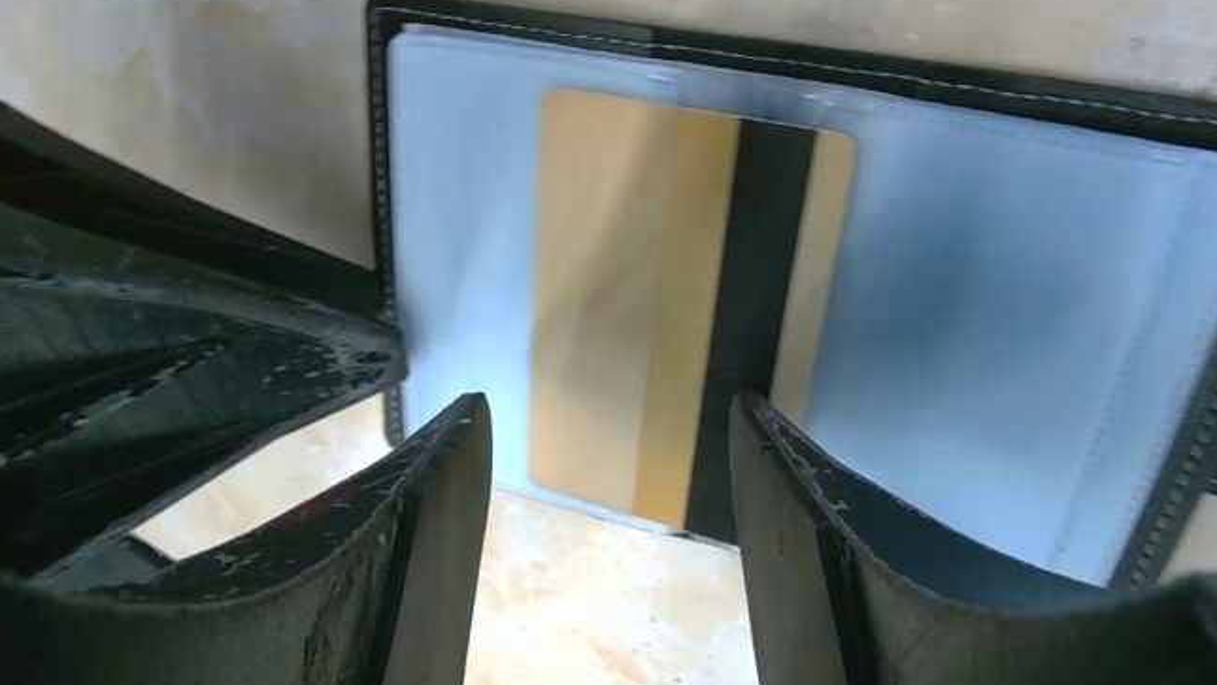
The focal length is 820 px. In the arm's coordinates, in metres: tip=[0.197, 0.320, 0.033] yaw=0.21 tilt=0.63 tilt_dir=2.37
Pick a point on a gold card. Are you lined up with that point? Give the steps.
Gold card: at (644, 306)
Where the gripper would land if it went straight down: (631, 384)
Error right in the picture ≈ 0.003 m
Error up in the picture ≈ 0.017 m
Picture right, in the arm's axes = (cos(yaw), sin(yaw)) = (cos(0.21), sin(0.21)) = (0.978, 0.208)
Picture up, in the arm's axes = (-sin(yaw), cos(yaw)) = (-0.208, 0.978)
Move = error right · picture right + error up · picture up = 0.003 · (0.978, 0.208) + 0.017 · (-0.208, 0.978) = (-0.001, 0.017) m
Target = tip + move = (0.197, 0.320) + (-0.001, 0.017) = (0.196, 0.337) m
Length of the move = √((-0.001)² + 0.017²) = 0.017 m
Lined up (within 0.02 m)? 0.017 < 0.02, so yes
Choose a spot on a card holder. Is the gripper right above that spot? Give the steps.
Card holder: at (1040, 306)
Where the gripper would land if it went straight down: (631, 384)
Error right in the picture ≈ 0.068 m
Error up in the picture ≈ 0.025 m
Picture right, in the arm's axes = (cos(yaw), sin(yaw)) = (cos(0.21), sin(0.21)) = (0.978, 0.208)
Picture up, in the arm's axes = (-sin(yaw), cos(yaw)) = (-0.208, 0.978)
Move = error right · picture right + error up · picture up = 0.068 · (0.978, 0.208) + 0.025 · (-0.208, 0.978) = (0.061, 0.039) m
Target = tip + move = (0.197, 0.320) + (0.061, 0.039) = (0.258, 0.359) m
Length of the move = √(0.061² + 0.039²) = 0.072 m
Lined up (within 0.02 m)? 0.072 ≥ 0.02, so no
